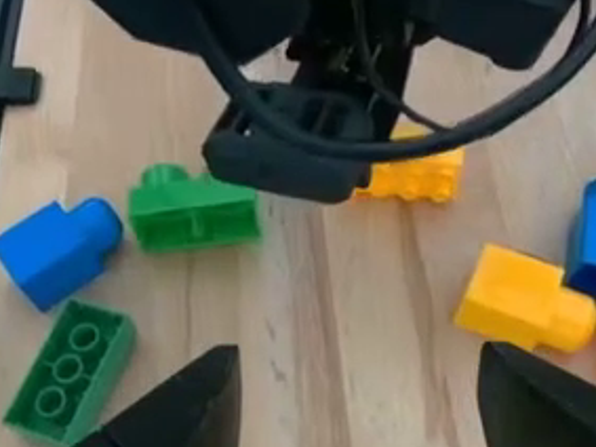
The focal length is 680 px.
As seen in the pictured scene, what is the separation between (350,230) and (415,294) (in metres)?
0.05

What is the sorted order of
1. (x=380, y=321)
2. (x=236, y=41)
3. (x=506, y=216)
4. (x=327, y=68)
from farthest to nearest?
(x=506, y=216)
(x=380, y=321)
(x=327, y=68)
(x=236, y=41)

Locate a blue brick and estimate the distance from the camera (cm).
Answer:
(55, 247), 32.3 cm

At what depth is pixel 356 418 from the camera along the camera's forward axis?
0.30m

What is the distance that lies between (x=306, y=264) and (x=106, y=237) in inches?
3.98

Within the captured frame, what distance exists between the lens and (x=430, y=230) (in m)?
0.35

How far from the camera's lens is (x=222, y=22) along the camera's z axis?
0.528 feet

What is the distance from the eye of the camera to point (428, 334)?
32.3 cm

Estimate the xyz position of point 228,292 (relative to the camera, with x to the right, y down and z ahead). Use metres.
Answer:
(-0.035, 0.035, 0.340)

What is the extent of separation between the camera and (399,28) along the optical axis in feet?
0.79

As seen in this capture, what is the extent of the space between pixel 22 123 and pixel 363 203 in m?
0.21

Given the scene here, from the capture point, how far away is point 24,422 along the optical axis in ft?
0.96

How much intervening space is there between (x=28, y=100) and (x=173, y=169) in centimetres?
12.4

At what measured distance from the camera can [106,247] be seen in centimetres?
34.2

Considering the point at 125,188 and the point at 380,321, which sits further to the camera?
the point at 125,188

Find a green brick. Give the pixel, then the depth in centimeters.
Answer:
[194, 205], 33.1 centimeters

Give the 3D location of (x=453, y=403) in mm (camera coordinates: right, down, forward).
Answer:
(70, 81, 305)

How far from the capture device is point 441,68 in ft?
1.35
